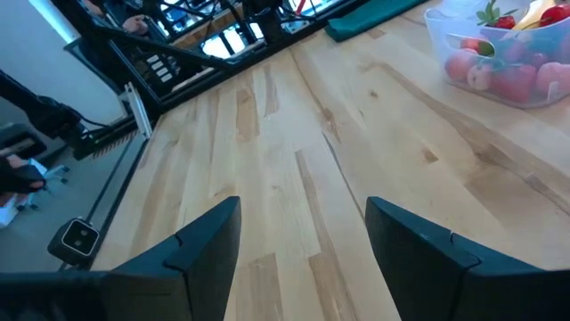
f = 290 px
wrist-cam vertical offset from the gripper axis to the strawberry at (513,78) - 33 mm up
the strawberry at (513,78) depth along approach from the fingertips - 187 mm
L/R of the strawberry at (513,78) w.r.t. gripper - right
